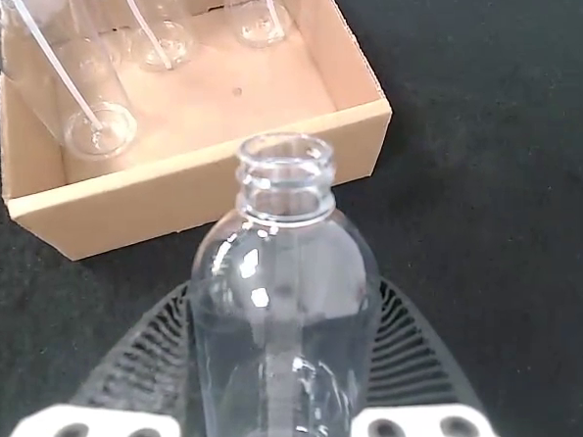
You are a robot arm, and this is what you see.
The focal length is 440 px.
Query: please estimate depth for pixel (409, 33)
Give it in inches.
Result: 10.1
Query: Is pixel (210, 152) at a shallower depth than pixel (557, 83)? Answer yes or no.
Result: Yes
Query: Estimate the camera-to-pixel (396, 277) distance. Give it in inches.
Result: 8.0
